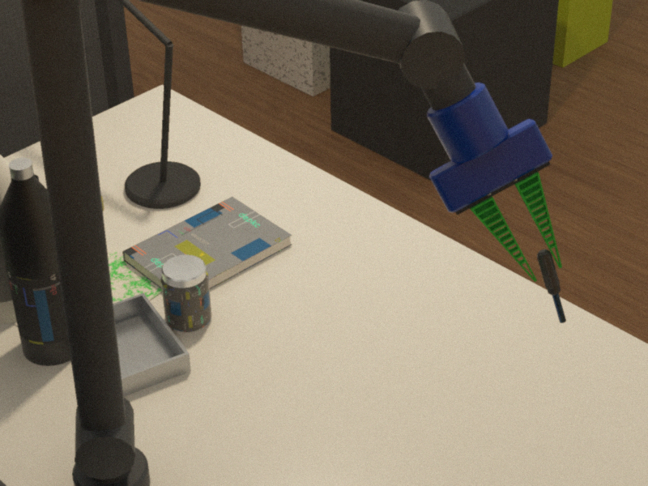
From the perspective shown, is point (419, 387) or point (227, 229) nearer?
point (419, 387)

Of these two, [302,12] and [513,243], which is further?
[513,243]

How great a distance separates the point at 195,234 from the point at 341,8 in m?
0.754

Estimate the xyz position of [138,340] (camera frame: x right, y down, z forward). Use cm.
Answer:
(-26.8, 14.1, 188.6)

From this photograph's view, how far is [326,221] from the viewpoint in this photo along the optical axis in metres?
2.126

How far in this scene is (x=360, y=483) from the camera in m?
1.661

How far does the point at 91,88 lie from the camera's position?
2.655 m

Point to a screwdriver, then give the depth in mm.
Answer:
(551, 280), 1553 mm

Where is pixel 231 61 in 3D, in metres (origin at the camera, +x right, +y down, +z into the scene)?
(-0.272, -0.533, 3.841)

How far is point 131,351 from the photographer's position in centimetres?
186.6

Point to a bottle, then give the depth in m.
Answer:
(32, 267), 1.746 m

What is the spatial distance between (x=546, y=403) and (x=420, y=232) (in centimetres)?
42.7

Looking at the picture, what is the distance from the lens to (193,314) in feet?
6.177

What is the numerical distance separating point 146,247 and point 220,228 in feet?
0.403

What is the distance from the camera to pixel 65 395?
1.802 metres

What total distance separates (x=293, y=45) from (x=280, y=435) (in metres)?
2.052

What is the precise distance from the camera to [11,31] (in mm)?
2455

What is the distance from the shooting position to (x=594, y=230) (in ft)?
10.266

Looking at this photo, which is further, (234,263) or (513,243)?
(234,263)
